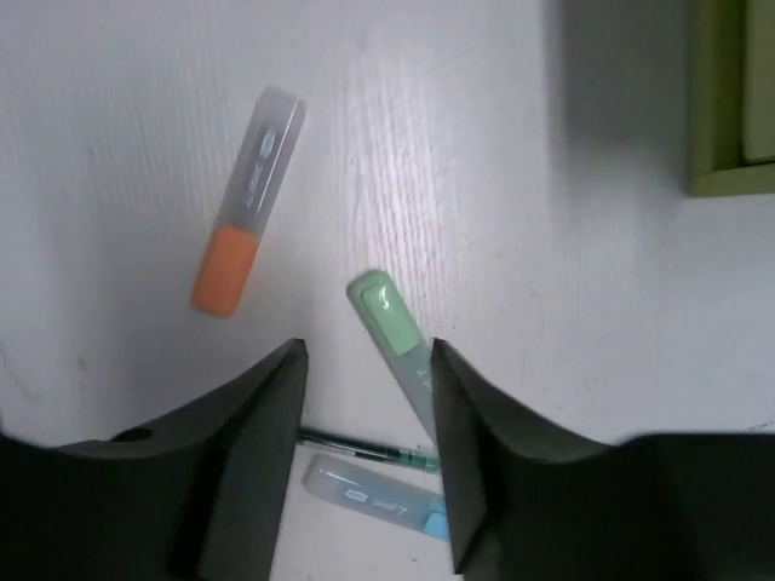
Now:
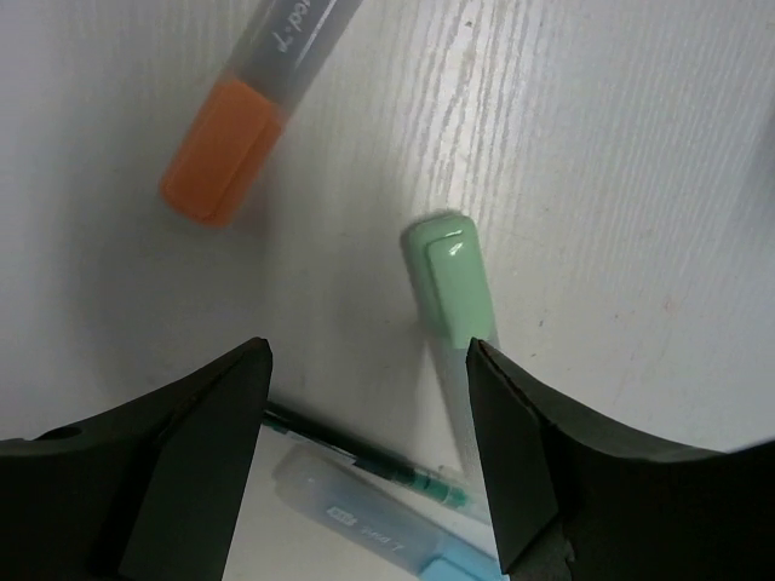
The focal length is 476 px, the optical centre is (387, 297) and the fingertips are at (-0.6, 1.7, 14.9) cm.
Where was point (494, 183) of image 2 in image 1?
[395, 246]
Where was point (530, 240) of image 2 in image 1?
[429, 275]
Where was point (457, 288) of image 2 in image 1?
[389, 316]
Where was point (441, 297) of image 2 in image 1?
[380, 323]
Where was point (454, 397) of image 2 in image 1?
[411, 391]
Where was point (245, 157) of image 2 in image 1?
[240, 269]
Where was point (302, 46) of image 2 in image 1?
[259, 201]
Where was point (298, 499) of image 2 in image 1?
[322, 489]
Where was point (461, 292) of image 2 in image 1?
[392, 317]
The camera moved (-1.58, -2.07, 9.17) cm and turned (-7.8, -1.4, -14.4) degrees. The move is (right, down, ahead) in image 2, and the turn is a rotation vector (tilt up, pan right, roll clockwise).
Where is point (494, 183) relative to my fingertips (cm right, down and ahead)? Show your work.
Same point in image 1: (395, 246)
Lens distortion: small
Without the rotation = (395, 246) rotated by (7.8, 1.4, 14.4) degrees = (428, 185)
Disparity in x = 428 - 494 = -66 px
Pixels from centre = 428 - 387 = 41 px
Depth = (focal length * move right - pixels from centre * move ahead) / disparity = (476 * (-1.58) - 41 * 9.17) / (-66) = (-752.08 - 375.97) / (-66) = -1128.05 / (-66) = 17.1 cm
Right of the camera = (x - centre x) * depth / focal length = (494 - 387) * 17.1 / 476 = 3.8 cm
Down from the camera = (y - centre y) * depth / focal length = (183 - 297) * 17.1 / 476 = -4.1 cm
From the fingertips = (right, down, depth) - fingertips = (3.8, -4.1, 17.1) - (-0.6, 1.7, 14.9) = (4.4, -5.8, 2.2) cm
Would closing now pinch that exact spot? no
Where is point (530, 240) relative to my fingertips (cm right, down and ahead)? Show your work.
Same point in image 1: (429, 275)
Lens distortion: small
Without the rotation = (429, 275) rotated by (7.8, 1.4, 14.4) degrees = (454, 223)
Disparity in x = 454 - 530 = -76 px
Pixels from centre = 454 - 387 = 67 px
Depth = (focal length * move right - pixels from centre * move ahead) / disparity = (476 * (-1.58) - 67 * 9.17) / (-76) = (-752.08 - 614.39) / (-76) = -1366.47 / (-76) = 18.0 cm
Right of the camera = (x - centre x) * depth / focal length = (530 - 387) * 18.0 / 476 = 5.4 cm
Down from the camera = (y - centre y) * depth / focal length = (240 - 297) * 18.0 / 476 = -2.2 cm
From the fingertips = (right, down, depth) - fingertips = (5.4, -2.2, 18.0) - (-0.6, 1.7, 14.9) = (6.0, -3.9, 3.1) cm
Would closing now pinch that exact spot? no
